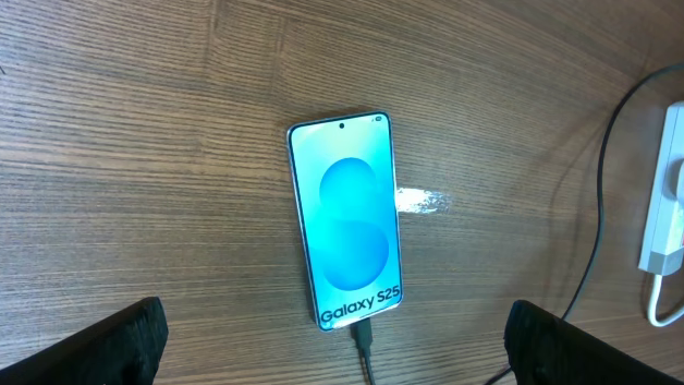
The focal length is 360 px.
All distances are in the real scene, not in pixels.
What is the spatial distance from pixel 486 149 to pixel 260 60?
0.620ft

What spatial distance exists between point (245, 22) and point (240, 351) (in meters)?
0.202

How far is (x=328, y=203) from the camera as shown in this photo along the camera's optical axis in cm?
22.6

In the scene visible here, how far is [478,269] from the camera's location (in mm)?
314

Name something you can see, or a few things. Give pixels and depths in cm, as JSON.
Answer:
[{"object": "charger", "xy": [363, 336], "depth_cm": 26.8}, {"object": "phone", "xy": [346, 231], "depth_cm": 23.5}]

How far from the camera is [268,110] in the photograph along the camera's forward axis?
0.676 feet

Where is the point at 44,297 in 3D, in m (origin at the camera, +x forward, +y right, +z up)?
(0.178, -0.152, -0.053)

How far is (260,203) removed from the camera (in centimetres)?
21.6

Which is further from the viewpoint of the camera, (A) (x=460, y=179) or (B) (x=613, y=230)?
(B) (x=613, y=230)

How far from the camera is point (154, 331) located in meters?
0.089

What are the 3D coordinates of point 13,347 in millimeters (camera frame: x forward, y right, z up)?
(177, -166, -78)

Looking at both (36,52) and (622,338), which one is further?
(622,338)

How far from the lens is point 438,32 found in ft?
0.798

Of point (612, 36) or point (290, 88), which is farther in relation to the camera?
point (612, 36)

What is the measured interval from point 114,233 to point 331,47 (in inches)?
6.33

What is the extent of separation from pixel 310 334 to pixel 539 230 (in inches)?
9.41

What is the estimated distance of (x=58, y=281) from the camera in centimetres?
17.9

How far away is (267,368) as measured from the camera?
0.798ft
